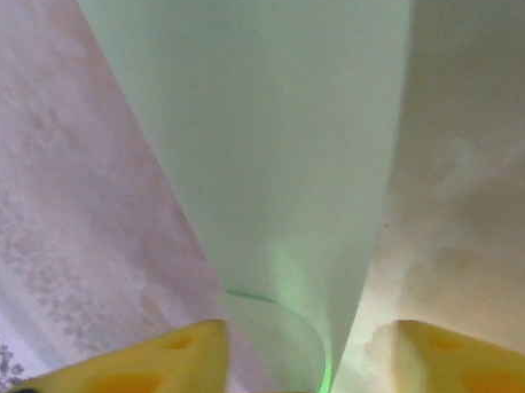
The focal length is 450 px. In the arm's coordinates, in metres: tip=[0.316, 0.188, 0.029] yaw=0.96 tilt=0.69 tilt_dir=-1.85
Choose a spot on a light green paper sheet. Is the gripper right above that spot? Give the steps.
Light green paper sheet: pixel (248, 15)
Where the gripper would land: (359, 286)
Error right in the image ≈ -0.030 m
Error up in the image ≈ 0.056 m
Image right, in the arm's axes = (cos(yaw), sin(yaw)) = (cos(0.96), sin(0.96)) = (0.574, 0.819)
Image up, in the arm's axes = (-sin(yaw), cos(yaw)) = (-0.819, 0.574)
Move = error right × image right + error up × image up = -0.030 × (0.574, 0.819) + 0.056 × (-0.819, 0.574) = (-0.063, 0.008) m
New position = tip + move = (0.316, 0.188) + (-0.063, 0.008) = (0.253, 0.196) m
Distance to move = √((-0.063)² + 0.008²) = 0.064 m
Lined up (within 0.02 m)? 0.064 ≥ 0.02, so no
